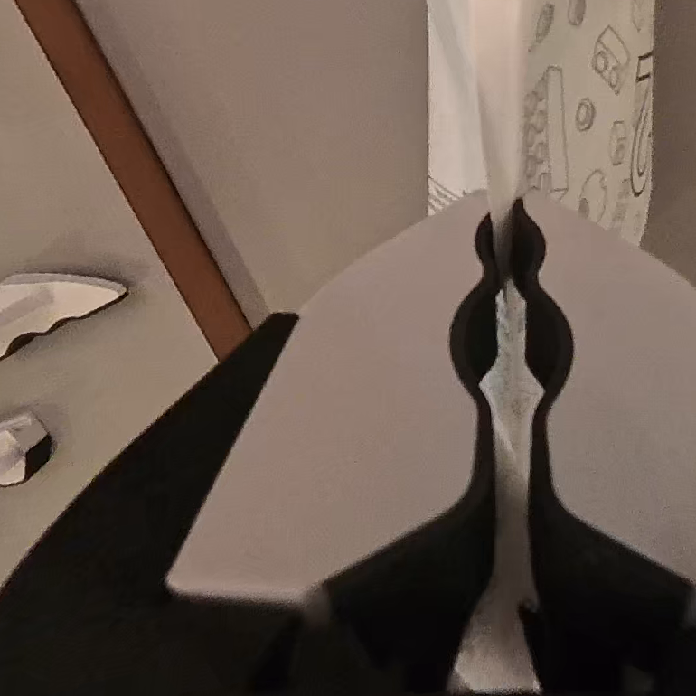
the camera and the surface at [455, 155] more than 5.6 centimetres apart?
yes
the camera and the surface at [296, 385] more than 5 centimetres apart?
yes
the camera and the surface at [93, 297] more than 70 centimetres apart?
no
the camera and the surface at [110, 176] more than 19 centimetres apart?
yes
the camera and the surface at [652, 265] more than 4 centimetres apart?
yes
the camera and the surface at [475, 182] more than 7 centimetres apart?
yes
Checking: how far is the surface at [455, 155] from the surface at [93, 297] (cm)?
23.9 centimetres
